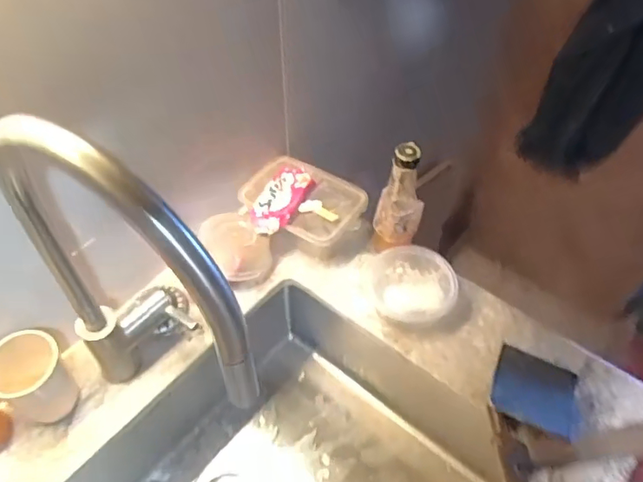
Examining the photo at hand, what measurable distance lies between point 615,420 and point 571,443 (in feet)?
0.237

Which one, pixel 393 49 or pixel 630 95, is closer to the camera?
pixel 393 49

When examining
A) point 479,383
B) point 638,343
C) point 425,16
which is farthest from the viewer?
point 638,343

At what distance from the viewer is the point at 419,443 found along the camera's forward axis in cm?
87.2

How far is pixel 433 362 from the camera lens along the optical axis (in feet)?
2.308

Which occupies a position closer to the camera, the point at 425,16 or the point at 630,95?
the point at 425,16

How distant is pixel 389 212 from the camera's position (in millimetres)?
726

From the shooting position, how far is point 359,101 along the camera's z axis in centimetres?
119.1

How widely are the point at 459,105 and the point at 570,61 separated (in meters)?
0.262

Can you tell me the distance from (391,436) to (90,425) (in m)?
0.468

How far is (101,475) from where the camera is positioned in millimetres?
769

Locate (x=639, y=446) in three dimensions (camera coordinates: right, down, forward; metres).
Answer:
(0.351, 0.227, 0.628)

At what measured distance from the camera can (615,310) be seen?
1907 mm

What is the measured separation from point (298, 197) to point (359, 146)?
53.8 cm

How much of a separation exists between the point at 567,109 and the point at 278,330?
86.0 cm

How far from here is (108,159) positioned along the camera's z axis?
0.307 m

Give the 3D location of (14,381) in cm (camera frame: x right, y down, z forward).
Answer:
(-36.0, 16.4, 61.1)

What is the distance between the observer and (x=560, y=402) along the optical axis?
26.23 inches

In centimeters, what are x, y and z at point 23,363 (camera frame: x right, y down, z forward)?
(-34.5, 14.2, 60.5)

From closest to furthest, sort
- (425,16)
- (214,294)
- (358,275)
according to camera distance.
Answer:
(214,294), (358,275), (425,16)

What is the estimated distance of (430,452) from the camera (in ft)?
2.824

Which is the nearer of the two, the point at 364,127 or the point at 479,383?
the point at 479,383

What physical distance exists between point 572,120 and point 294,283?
2.885 ft
